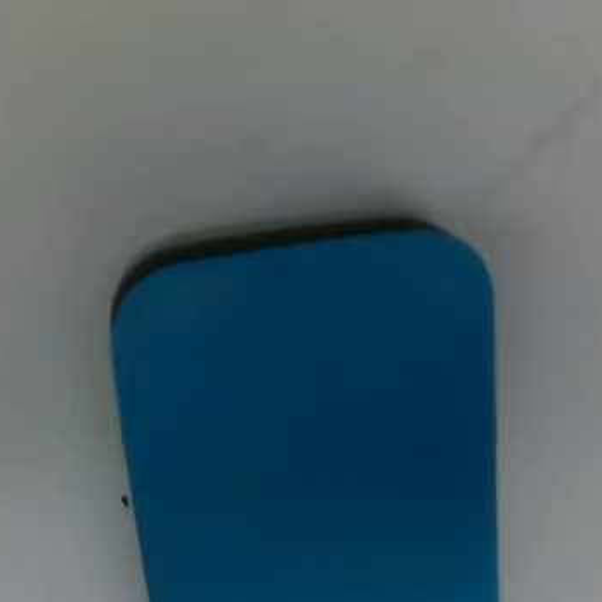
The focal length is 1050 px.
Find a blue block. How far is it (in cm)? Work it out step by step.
Location: (307, 373)
Edge pixels: (139, 536), (494, 526)
Apparent size = √((494 − 139)² + (536 − 526)²) = 355 px
Physical size ≈ 5.2 cm
Depth = focal length × physical size / apparent size = 1050 × 5.2 / 355 = 15.4 cm
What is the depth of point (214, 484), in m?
0.146
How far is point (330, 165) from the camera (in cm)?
14.7
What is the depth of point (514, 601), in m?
0.178
